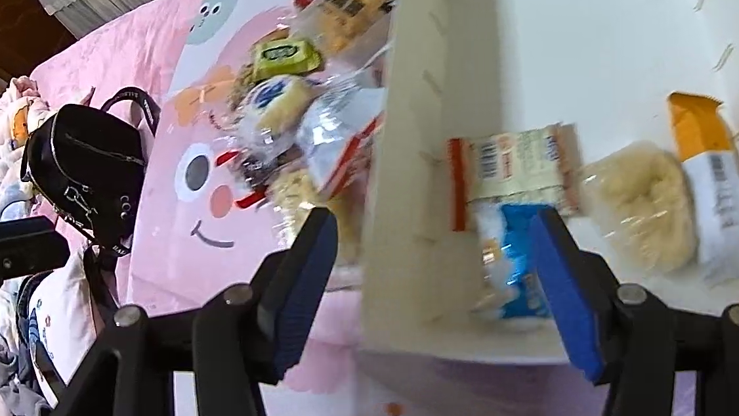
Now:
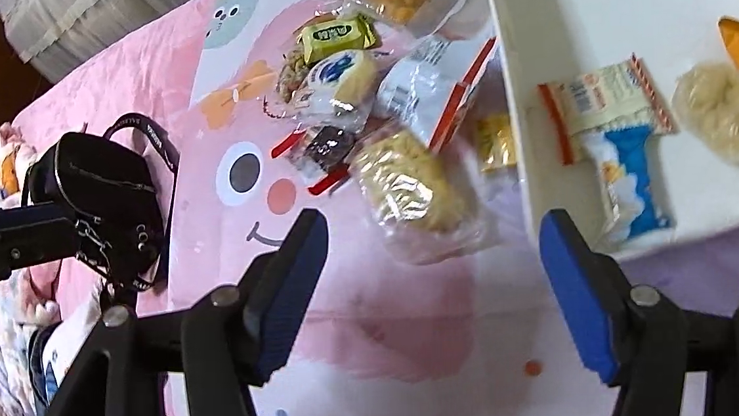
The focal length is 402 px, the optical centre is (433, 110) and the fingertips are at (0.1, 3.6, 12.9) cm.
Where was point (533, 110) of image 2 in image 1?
[440, 164]
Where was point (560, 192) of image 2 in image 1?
[445, 255]
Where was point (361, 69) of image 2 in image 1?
[289, 99]
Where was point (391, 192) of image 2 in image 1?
[292, 223]
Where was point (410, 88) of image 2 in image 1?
[313, 132]
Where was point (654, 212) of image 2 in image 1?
[527, 303]
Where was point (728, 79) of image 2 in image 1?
[655, 171]
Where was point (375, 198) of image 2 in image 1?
[280, 225]
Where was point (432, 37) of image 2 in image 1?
[357, 75]
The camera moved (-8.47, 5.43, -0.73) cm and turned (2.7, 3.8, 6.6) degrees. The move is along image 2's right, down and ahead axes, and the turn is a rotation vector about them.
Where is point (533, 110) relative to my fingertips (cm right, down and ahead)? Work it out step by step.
Match in image 1: (440, 164)
Lens distortion: small
Without the rotation = (440, 164) rotated by (-2.7, -3.8, -6.6) degrees = (421, 184)
Shift in x = 421 − 533 = -112 px
Pixels from centre = 421 − 433 = -12 px
Depth = (focal length × move right − pixels from centre × move ahead) / shift = (402 × (-8.47) − (-12) × (-0.73)) / (-112) = (-3404.94 − 8.76) / (-112) = -3413.7 / (-112) = 30.5 cm
Right of the camera = (x − centre x) × depth / focal length = (533 − 433) × 30.5 / 402 = 7.6 cm
Down from the camera = (y − centre y) × depth / focal length = (110 − 110) × 30.5 / 402 = 0.0 cm
From the fingertips = (right, down, depth) − fingertips = (7.6, 0.0, 30.5) − (0.1, 3.6, 12.9) = (7.5, -3.6, 17.6) cm
Between the fingers? no
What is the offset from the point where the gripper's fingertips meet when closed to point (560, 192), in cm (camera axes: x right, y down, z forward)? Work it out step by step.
Match in image 1: (445, 255)
Lens distortion: small
Without the rotation = (445, 255) rotated by (-2.7, -3.8, -6.6) degrees = (436, 276)
Shift in x = 436 − 560 = -124 px
Pixels from centre = 436 − 433 = 3 px
Depth = (focal length × move right − pixels from centre × move ahead) / shift = (402 × (-8.47) − 3 × (-0.73)) / (-124) = (-3404.94 − (-2.19)) / (-124) = -3402.75 / (-124) = 27.4 cm
Right of the camera ≈ 9.1 cm
Down from the camera ≈ 5.9 cm
From the fingertips = (right, down, depth) − fingertips = (9.1, 5.9, 27.4) − (0.1, 3.6, 12.9) = (9.0, 2.3, 14.5) cm
Between the fingers? no
